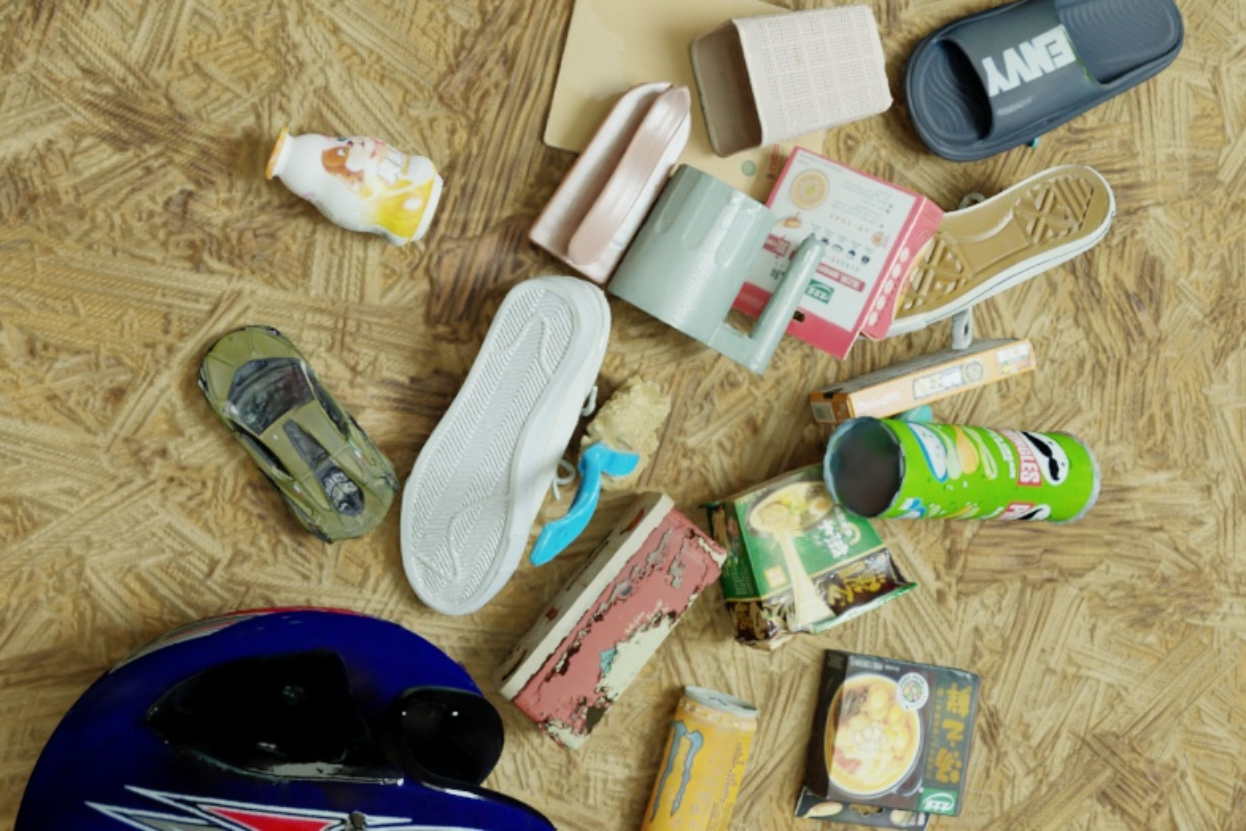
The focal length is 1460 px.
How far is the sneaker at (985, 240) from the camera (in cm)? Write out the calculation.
Edge pixels: (884, 311), (1113, 191)
True size parallel to the image plane ≈ 19.2 cm
Apparent size = √((1113 - 884)² + (311 - 191)²) = 259 px
Depth = focal length · true size / apparent size = 1460 · 19.2 / 259 = 108.2 cm
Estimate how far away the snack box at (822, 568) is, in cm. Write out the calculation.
Edge pixels: (723, 598), (882, 537)
True size parallel to the image plane ≈ 12.0 cm
Apparent size = √((882 - 723)² + (598 - 537)²) = 170 px
Depth = focal length · true size / apparent size = 1460 · 12.0 / 170 = 103.1 cm
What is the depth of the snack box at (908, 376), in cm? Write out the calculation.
Edge pixels: (812, 416), (1031, 345)
True size parallel to the image plane ≈ 17.0 cm
Apparent size = √((1031 - 812)² + (416 - 345)²) = 230 px
Depth = focal length · true size / apparent size = 1460 · 17.0 / 230 = 107.9 cm
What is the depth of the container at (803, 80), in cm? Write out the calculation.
Edge pixels: (699, 94), (883, 52)
True size parallel to the image plane ≈ 13.4 cm
Apparent size = √((883 - 699)² + (94 - 52)²) = 189 px
Depth = focal length · true size / apparent size = 1460 · 13.4 / 189 = 103.5 cm
